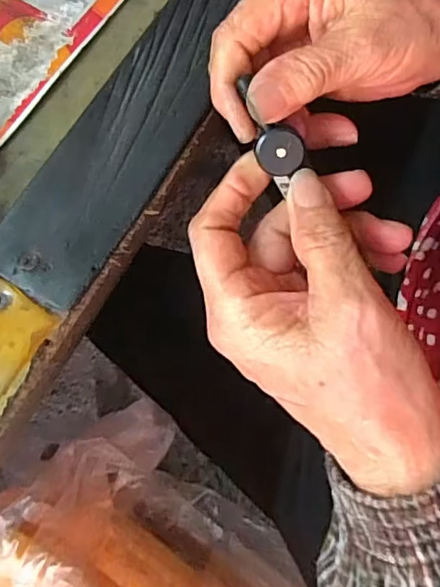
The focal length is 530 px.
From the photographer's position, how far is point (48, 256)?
22.6 centimetres

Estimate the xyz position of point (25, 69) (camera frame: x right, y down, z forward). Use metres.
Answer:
(-0.101, -0.115, 0.248)

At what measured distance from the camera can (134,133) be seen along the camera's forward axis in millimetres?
237

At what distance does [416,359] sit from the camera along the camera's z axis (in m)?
0.197

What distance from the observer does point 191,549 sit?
56.4 centimetres

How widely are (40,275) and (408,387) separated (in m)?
0.146

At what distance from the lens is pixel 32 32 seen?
25.3 centimetres

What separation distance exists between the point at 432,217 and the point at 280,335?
0.216 m

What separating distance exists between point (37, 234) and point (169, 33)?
0.119 m

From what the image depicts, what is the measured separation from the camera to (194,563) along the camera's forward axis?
1.780 feet

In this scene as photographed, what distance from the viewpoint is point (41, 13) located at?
255 mm

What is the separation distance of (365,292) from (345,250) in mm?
17

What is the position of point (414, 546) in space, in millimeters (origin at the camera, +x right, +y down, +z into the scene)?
(60, 74, 202)

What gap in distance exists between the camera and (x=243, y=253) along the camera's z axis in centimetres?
21.9

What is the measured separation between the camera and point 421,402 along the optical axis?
0.645ft

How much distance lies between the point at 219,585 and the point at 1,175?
0.423 m

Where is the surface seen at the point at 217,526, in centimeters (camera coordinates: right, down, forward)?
(-0.6, 20.5, 59.4)
